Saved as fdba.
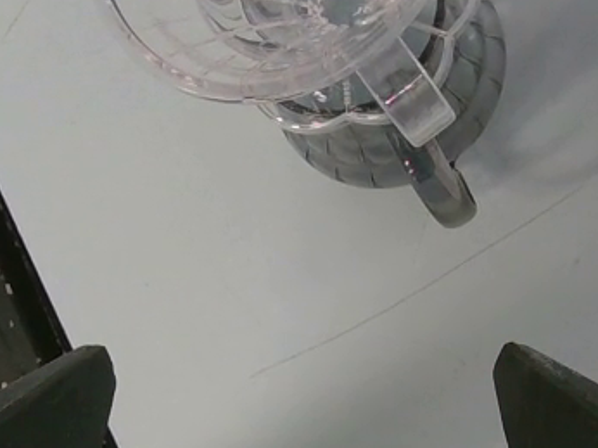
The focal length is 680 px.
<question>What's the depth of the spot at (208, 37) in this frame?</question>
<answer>20.4cm</answer>
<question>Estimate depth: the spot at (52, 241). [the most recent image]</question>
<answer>40.1cm</answer>
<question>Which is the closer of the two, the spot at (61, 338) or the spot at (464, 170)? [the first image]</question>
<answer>the spot at (464, 170)</answer>
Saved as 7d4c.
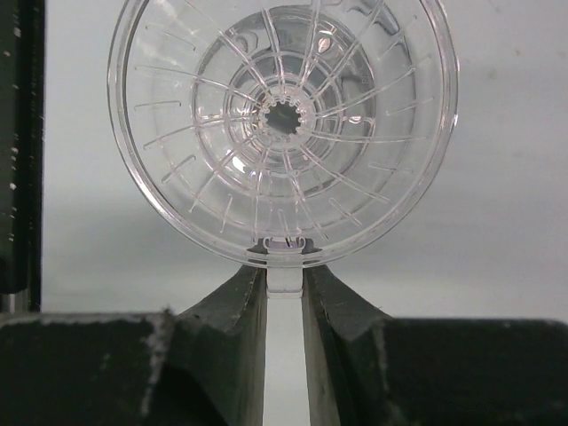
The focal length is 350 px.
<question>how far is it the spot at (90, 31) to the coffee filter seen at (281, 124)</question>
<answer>28.7cm</answer>
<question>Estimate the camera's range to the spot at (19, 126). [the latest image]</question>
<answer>31.1cm</answer>
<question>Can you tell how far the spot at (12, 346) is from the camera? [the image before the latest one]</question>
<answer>40.3cm</answer>
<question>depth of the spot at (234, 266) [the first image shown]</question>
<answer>36.2cm</answer>
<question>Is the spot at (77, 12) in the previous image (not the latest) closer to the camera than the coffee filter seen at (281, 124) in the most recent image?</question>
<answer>no</answer>
